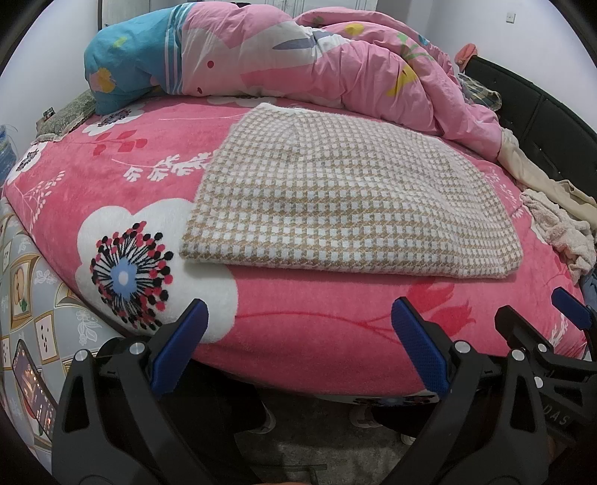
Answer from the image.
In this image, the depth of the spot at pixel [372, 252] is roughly 8 inches.
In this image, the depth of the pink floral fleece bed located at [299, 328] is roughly 8 inches.
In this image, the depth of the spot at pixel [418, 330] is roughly 3 inches.
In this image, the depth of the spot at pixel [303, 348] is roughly 8 inches.
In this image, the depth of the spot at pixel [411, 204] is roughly 9 inches.
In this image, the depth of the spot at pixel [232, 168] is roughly 10 inches.
